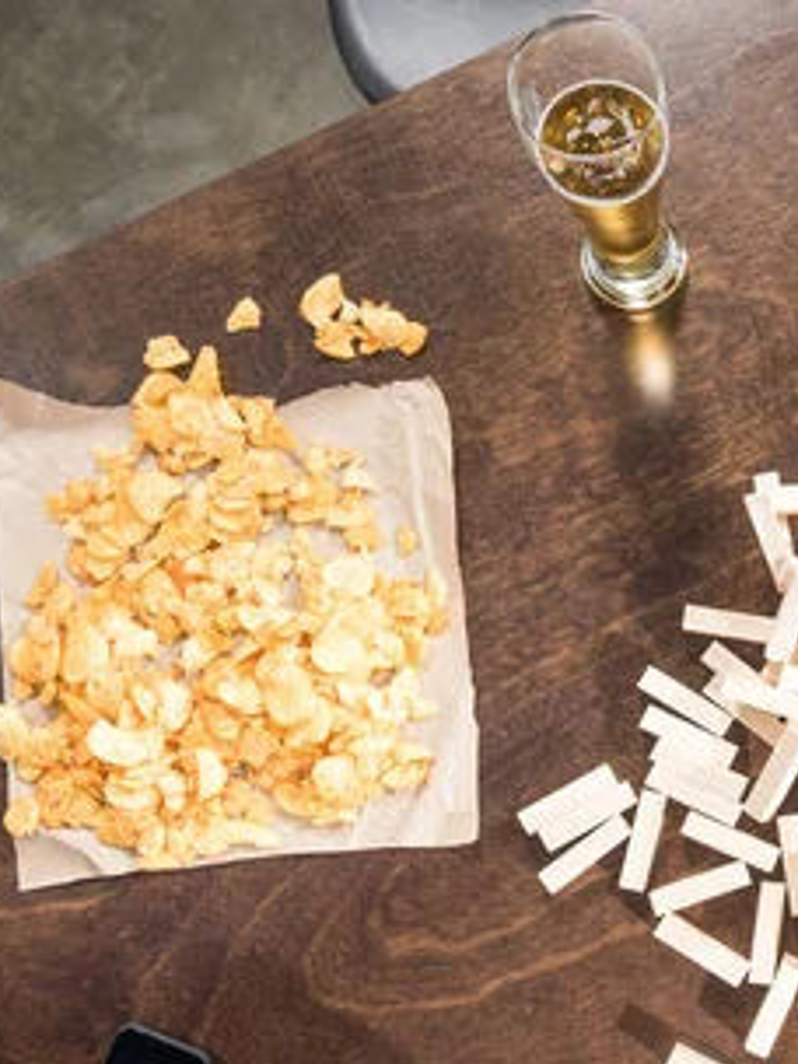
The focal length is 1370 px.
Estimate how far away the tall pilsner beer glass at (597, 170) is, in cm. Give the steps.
Endpoints: (561, 16), (659, 308)
Actual size ≈ 32.2 cm
Apparent size = sqrt((659 - 561)^2 + (308 - 16)^2) = 308 px
Distance from the camera = focal length * actual size / apparent size = 1370 * 32.2 / 308 = 143.2 cm
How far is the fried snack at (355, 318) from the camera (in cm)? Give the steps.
Endpoints: (304, 289), (418, 354)
Actual size ≈ 14.8 cm
Apparent size = sqrt((418 - 304)^2 + (354 - 289)^2) = 131 px
Distance from the camera = focal length * actual size / apparent size = 1370 * 14.8 / 131 = 154.8 cm
